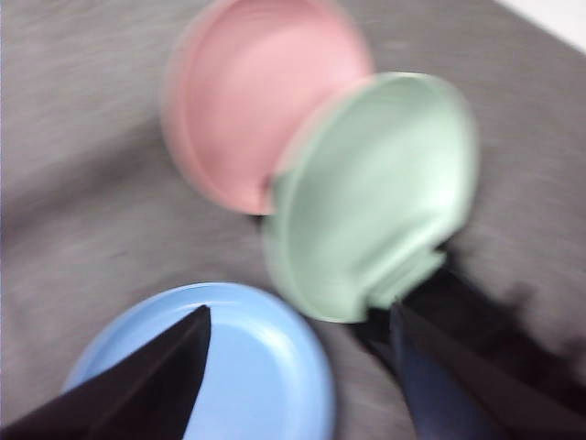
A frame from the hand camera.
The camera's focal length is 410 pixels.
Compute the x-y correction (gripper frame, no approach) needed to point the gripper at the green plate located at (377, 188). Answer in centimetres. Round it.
7 cm right, 3 cm down
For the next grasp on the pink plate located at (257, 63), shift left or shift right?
Left
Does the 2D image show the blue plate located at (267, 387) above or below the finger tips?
Below
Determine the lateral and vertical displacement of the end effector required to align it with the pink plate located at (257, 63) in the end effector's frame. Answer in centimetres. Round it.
4 cm left, 7 cm up
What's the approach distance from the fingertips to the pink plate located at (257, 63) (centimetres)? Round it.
31 cm
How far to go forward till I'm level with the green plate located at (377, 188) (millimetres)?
232 mm
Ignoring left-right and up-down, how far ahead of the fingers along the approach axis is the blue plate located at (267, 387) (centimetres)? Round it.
16 cm
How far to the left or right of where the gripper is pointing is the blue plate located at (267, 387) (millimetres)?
27 mm left
